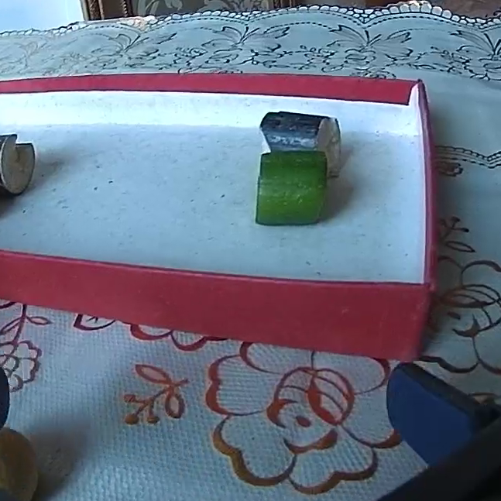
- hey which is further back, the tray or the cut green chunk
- The tray, it's more distant.
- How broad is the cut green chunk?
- Maybe 2.9cm.
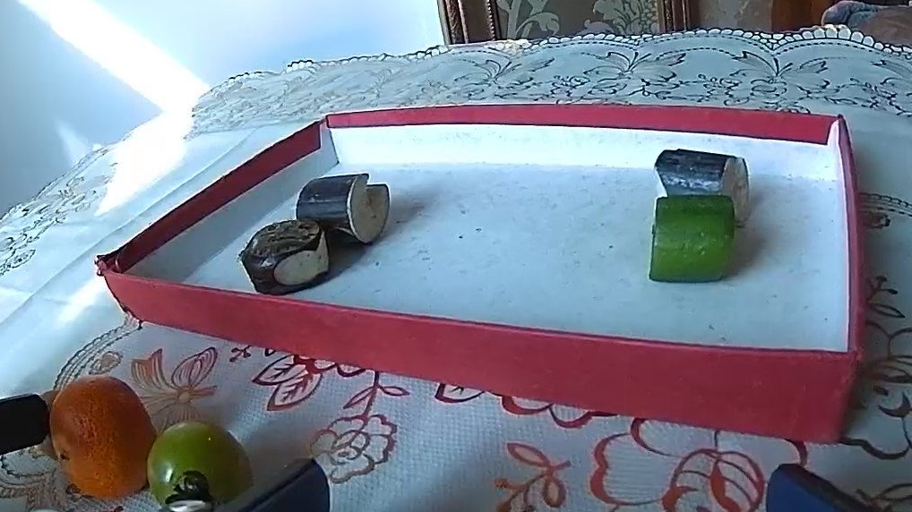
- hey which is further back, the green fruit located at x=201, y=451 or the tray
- The tray, it's more distant.
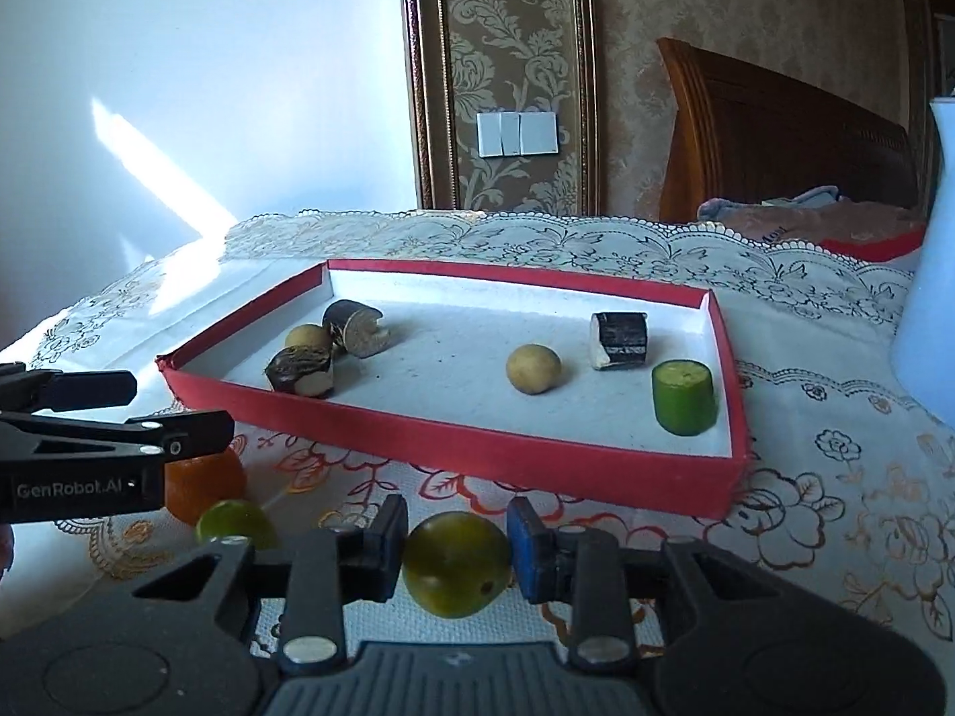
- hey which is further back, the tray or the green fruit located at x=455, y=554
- The tray, it's more distant.
